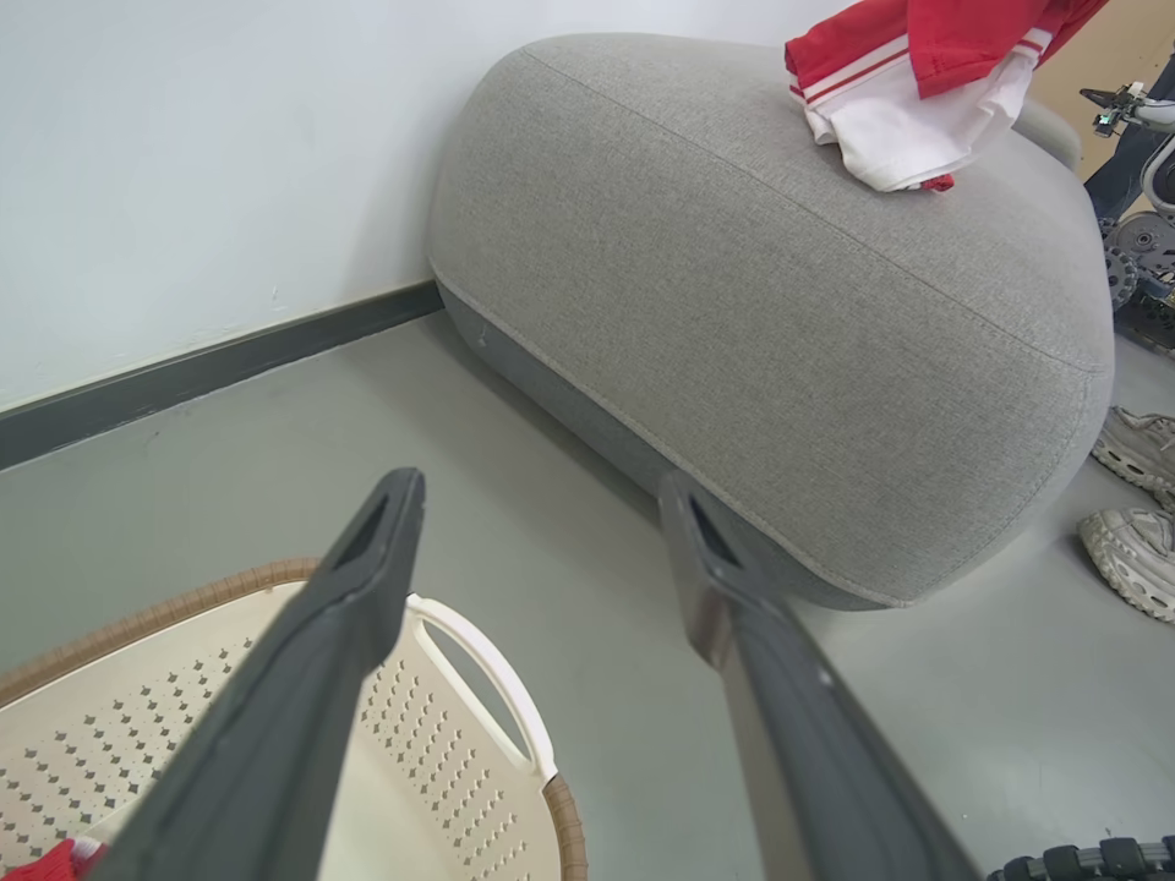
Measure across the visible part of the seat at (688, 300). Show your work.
Real size ≈ 53.5 cm
Edges: (429, 240), (1109, 399)
Size in pixels = √((1109 − 429)² + (399 − 240)²) = 698 px
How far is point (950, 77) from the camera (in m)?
0.349
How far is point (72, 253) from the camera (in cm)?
37.8
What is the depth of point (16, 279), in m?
0.361
